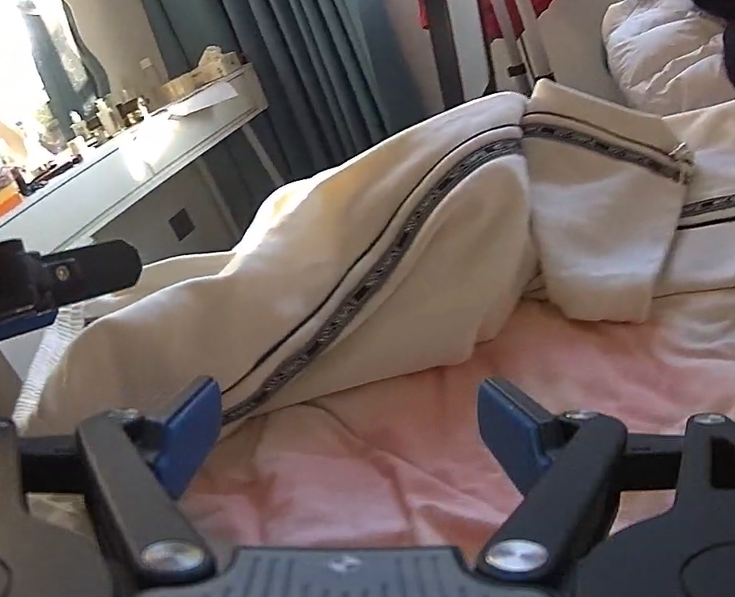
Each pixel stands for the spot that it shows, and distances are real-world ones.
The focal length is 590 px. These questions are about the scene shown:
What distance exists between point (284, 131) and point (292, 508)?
1813 millimetres

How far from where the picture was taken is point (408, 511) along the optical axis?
12.94 inches

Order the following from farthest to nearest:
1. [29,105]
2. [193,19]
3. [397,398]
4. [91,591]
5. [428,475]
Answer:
[193,19], [29,105], [397,398], [428,475], [91,591]

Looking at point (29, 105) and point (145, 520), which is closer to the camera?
point (145, 520)

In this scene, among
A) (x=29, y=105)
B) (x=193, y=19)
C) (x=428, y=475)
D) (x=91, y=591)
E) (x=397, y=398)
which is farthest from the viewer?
(x=193, y=19)

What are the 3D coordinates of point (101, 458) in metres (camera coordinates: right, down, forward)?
(-0.039, 0.024, 0.078)

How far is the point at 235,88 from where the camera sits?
5.756ft

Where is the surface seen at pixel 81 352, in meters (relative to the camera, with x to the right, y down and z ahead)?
(-0.200, 0.041, 0.378)

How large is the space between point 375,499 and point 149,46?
2.07 m

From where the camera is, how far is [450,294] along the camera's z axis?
0.43 meters

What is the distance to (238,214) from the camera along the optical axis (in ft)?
7.37

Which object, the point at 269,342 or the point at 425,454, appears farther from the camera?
the point at 269,342

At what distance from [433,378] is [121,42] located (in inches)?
76.16

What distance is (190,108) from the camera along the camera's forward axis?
1.57m

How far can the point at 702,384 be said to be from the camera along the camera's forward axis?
33.4cm

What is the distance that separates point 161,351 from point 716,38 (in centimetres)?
113.7

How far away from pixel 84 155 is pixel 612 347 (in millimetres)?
1410

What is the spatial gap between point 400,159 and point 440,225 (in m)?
0.08

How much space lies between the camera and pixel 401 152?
0.49 meters

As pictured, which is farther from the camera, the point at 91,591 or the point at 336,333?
the point at 336,333

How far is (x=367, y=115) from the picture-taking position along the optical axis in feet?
6.04

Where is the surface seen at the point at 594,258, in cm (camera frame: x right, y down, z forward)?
(17.6, -2.9, 43.2)

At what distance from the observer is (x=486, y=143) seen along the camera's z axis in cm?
47.0
